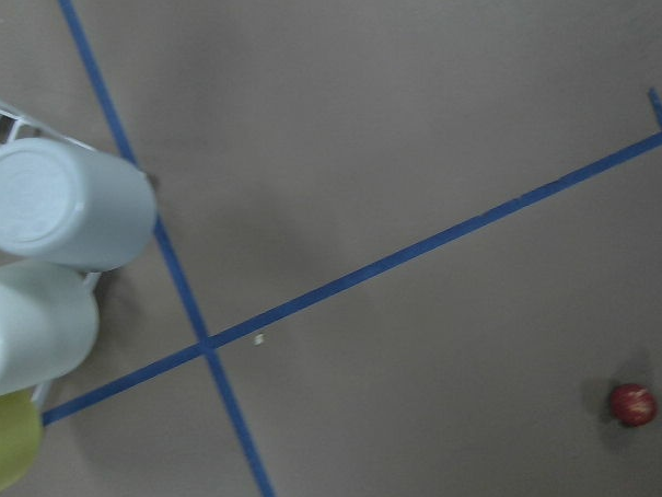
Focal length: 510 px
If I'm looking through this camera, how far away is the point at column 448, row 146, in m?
0.405 meters
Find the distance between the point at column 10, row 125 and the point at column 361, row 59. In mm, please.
285 millimeters
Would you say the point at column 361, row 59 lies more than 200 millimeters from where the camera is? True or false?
true
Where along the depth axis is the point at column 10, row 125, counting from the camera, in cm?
40.3 centimeters
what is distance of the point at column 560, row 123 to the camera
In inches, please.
16.0 inches
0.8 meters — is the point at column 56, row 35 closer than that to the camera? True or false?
true
